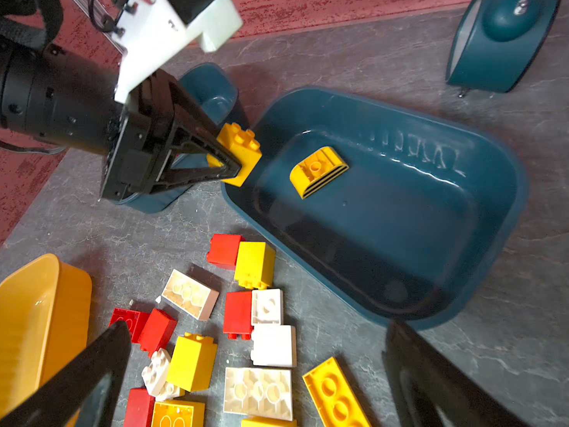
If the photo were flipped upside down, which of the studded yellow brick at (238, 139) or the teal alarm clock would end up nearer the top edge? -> The studded yellow brick
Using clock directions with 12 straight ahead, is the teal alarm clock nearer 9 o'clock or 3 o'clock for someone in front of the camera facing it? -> 9 o'clock
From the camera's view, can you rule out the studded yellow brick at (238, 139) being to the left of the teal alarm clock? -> No
